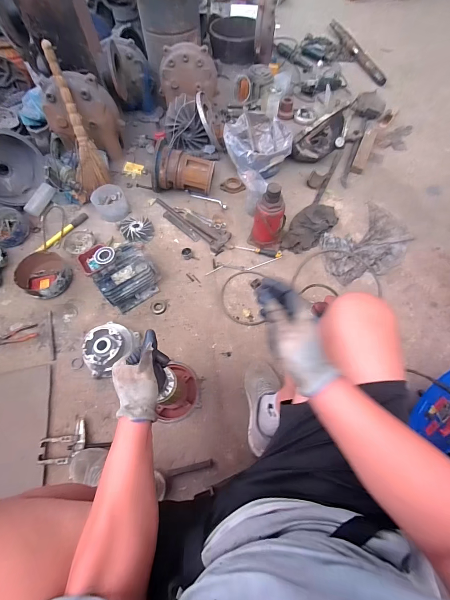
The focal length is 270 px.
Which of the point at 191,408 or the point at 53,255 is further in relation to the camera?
the point at 53,255

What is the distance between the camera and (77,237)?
1.285m

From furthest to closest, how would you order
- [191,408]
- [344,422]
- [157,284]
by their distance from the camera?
[157,284] > [191,408] > [344,422]

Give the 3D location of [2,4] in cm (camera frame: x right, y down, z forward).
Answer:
(-87.9, -116.9, 107.7)

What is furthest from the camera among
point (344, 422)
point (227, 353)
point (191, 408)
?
point (227, 353)

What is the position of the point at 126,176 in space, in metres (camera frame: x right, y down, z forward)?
(-0.540, -0.674, 1.493)

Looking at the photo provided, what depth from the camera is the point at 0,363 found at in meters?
1.057

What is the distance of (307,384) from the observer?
0.376 meters

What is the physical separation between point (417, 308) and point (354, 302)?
84.3 centimetres

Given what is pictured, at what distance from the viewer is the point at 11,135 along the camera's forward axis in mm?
1241

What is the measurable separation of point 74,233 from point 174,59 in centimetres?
103.7

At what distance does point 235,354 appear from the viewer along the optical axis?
1.027 meters

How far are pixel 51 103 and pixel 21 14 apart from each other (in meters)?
0.289

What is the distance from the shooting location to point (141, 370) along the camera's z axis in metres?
0.480

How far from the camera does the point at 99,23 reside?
178.1 cm

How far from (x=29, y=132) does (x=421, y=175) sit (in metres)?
2.281

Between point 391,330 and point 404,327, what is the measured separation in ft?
2.536

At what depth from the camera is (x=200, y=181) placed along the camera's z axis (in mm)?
1309

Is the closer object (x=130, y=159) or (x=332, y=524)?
(x=332, y=524)

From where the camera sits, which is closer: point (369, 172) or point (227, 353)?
point (227, 353)

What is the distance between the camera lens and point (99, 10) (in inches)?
67.89

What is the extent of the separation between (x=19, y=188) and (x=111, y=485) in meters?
1.588

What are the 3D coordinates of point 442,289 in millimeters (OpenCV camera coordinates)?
(958, -47, 1202)
